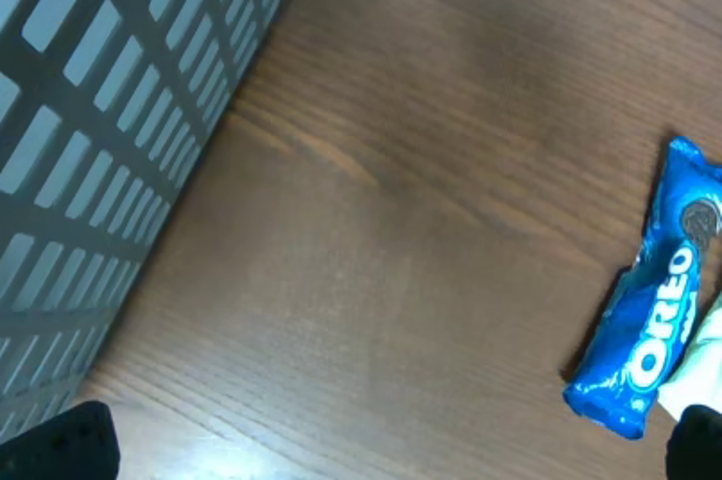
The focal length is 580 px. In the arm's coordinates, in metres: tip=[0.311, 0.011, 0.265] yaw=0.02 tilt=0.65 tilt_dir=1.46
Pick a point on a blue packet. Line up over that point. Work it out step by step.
Blue packet: at (642, 335)
Going straight down, the gripper lands at: (342, 367)
Offset right in the image ≈ 0.174 m
Offset up in the image ≈ 0.022 m
Image right, in the arm's axes = (cos(yaw), sin(yaw)) = (cos(0.02), sin(0.02)) = (1.000, 0.020)
Image up, in the arm's axes = (-sin(yaw), cos(yaw)) = (-0.020, 1.000)
Move = offset right × image right + offset up × image up = 0.174 × (1.000, 0.020) + 0.022 × (-0.020, 1.000) = (0.174, 0.025) m
Target = tip + move = (0.311, 0.011) + (0.174, 0.025) = (0.485, 0.036) m
Distance to move = √(0.174² + 0.025²) = 0.176 m
Lined up already (within 0.02 m)? 0.176 ≥ 0.02, so no
